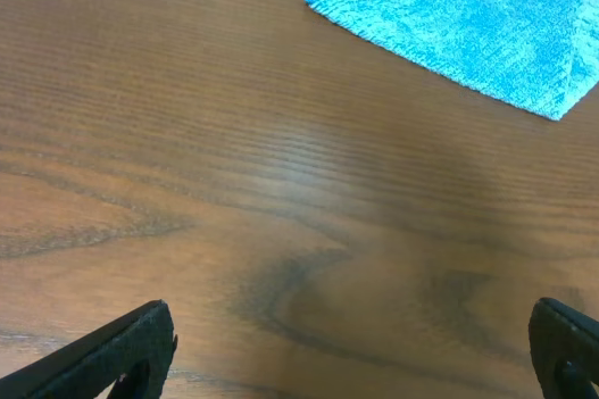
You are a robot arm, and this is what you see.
fingertips to the blue cloth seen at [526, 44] along approach axis:
208 mm
the blue cloth side relative to gripper (left/right):
Right
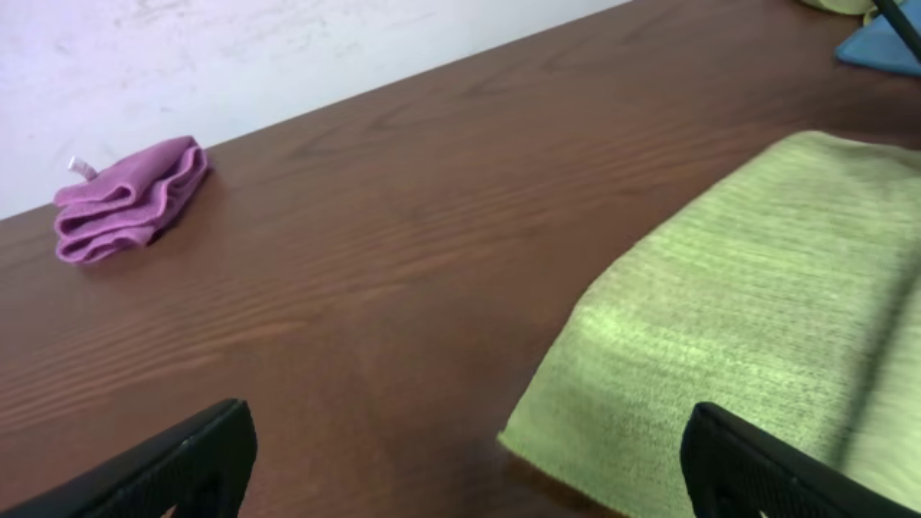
fingertips to the green cloth seen at [734, 317] along approach axis:
140 mm
the green cloth seen at [734, 317] side relative to gripper (left/right):
Right
